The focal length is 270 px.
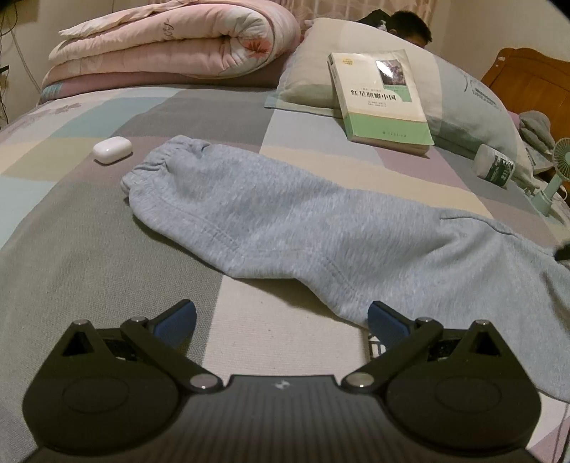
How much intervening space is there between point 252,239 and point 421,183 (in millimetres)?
271

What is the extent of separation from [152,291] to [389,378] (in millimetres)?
147

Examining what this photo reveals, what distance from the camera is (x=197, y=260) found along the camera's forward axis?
7.04 inches

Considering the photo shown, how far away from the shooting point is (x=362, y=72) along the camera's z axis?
1.425 ft

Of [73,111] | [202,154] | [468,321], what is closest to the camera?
[468,321]

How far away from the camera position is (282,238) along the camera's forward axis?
0.182m

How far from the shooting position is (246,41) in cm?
48.1

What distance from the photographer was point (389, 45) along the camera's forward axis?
0.445 meters

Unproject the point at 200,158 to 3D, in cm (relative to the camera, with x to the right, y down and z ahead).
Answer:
(-7.3, -7.3, 22.1)

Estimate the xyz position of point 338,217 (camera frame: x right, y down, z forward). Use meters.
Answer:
(0.040, -0.016, 0.185)

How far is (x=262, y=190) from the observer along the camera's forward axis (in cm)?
19.8

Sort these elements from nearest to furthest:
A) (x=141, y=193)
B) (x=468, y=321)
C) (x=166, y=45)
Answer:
(x=468, y=321)
(x=141, y=193)
(x=166, y=45)

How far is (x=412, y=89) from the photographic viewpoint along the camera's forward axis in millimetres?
423

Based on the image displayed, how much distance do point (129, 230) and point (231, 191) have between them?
0.297ft

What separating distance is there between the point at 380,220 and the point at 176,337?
155mm

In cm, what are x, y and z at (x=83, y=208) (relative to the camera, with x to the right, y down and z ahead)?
(-19.0, -3.0, 20.1)

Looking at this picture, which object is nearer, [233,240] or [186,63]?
[233,240]

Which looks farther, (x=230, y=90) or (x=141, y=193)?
(x=230, y=90)

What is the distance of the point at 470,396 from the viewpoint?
43 millimetres

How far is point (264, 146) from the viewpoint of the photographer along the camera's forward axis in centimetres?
33.1

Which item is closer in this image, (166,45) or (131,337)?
(131,337)

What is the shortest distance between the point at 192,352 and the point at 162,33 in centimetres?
71.3

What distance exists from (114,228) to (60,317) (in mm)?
89
